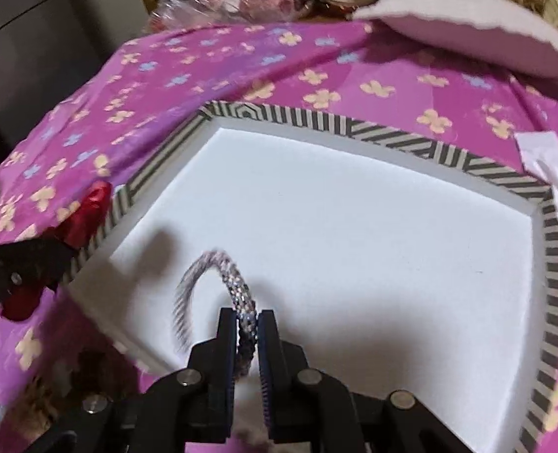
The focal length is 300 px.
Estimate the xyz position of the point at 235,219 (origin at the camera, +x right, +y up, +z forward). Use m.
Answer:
(-0.034, 0.006, 0.231)

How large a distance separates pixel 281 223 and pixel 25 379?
0.259m

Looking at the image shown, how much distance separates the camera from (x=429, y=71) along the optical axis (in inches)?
13.56

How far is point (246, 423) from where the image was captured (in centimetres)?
13.5

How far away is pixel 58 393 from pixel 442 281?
11.32 inches

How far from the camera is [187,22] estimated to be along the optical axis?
0.621m

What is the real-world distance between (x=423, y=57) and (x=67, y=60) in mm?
1302

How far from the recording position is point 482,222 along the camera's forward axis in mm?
195

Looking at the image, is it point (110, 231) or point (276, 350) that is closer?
point (276, 350)

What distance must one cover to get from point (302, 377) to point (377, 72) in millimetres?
389

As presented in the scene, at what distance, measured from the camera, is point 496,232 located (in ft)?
0.616

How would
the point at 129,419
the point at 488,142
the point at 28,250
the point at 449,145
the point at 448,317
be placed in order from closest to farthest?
the point at 129,419 → the point at 28,250 → the point at 448,317 → the point at 449,145 → the point at 488,142

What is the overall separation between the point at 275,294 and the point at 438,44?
42.0 cm

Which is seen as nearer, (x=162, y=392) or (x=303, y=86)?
(x=162, y=392)

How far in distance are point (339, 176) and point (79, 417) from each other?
0.760 feet

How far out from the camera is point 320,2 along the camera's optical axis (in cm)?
61.7

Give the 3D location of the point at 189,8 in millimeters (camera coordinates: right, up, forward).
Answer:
(-205, 557, 593)

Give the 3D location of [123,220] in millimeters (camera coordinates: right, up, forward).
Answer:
(-131, 6, 233)

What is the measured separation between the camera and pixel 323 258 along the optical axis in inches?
7.86

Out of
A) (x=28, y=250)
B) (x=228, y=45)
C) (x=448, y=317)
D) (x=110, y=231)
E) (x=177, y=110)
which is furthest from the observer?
(x=228, y=45)

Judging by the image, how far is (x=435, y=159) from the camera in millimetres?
213

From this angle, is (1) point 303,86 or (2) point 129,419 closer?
(2) point 129,419

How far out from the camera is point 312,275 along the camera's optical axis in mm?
194
